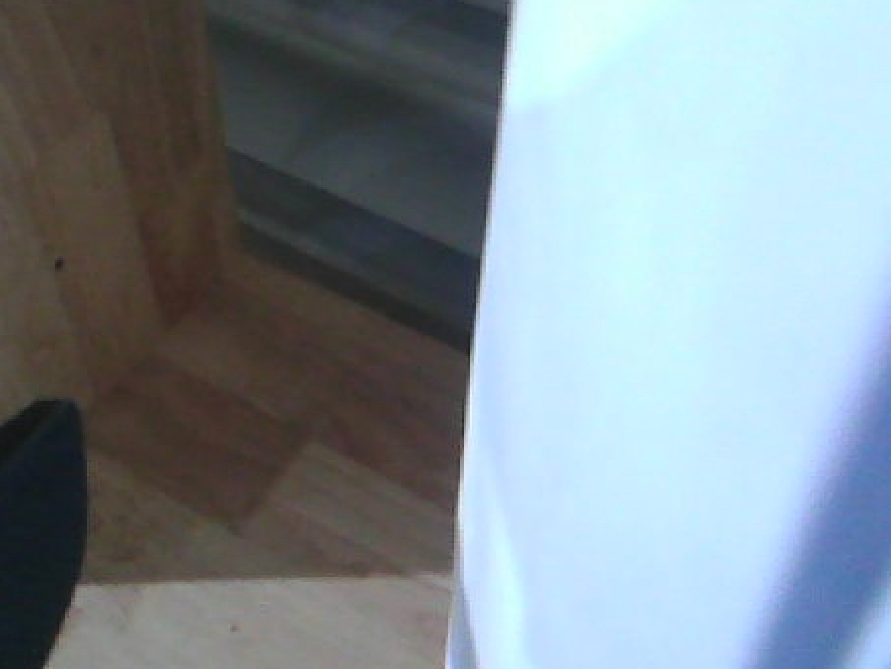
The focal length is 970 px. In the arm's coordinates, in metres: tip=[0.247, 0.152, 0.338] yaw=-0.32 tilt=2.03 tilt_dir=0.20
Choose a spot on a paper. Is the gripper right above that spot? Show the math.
Paper: pixel (701, 278)
Going straight down, the gripper lands at: (539, 551)
Error right in the image ≈ 0.000 m
Error up in the image ≈ -0.053 m (measured in the arm's xy plane; from this camera angle, the point appears above the landing spot)
Image right, in the arm's axes = (cos(yaw), sin(yaw)) = (cos(-0.32), sin(-0.32)) = (0.949, -0.315)
Image up, in the arm's axes = (-sin(yaw), cos(yaw)) = (0.315, 0.949)
Move = error right · image right + error up · image up = 0.000 · (0.949, -0.315) + (-0.053) · (0.315, 0.949) = (-0.017, -0.050) m
Target = tip + move = (0.247, 0.152) + (-0.017, -0.050) = (0.230, 0.102) m
Distance to move = √((-0.017)² + (-0.050)²) = 0.053 m
Lined up (within 0.02 m)? 0.053 ≥ 0.02, so no
